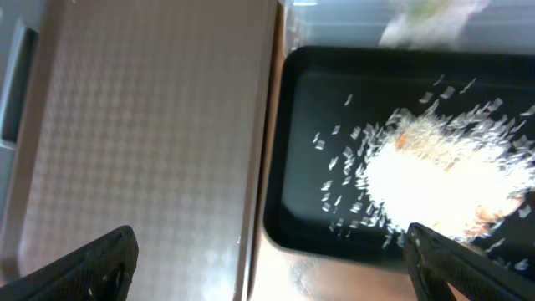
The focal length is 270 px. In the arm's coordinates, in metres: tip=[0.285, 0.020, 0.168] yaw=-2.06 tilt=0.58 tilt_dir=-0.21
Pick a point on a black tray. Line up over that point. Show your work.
Black tray: pixel (387, 78)
Spot straight below the gripper: (298, 206)
Gap right in the image ≈ 0.091 m
Gap up in the image ≈ 0.127 m
Image right, in the arm's axes = (cos(yaw), sin(yaw)) = (cos(-2.06), sin(-2.06)) = (-0.470, -0.883)
Image up, in the arm's axes = (-sin(yaw), cos(yaw)) = (0.883, -0.470)
Move = gap right × image right + gap up × image up = 0.091 × (-0.470, -0.883) + 0.127 × (0.883, -0.470) = (0.069, -0.140) m
Target = tip + move = (0.285, 0.020) + (0.069, -0.140) = (0.354, -0.120) m
Distance to move = √(0.069² + (-0.140)²) = 0.156 m
Lined up before the move (within 0.02 m)? 0.156 ≥ 0.02, so no
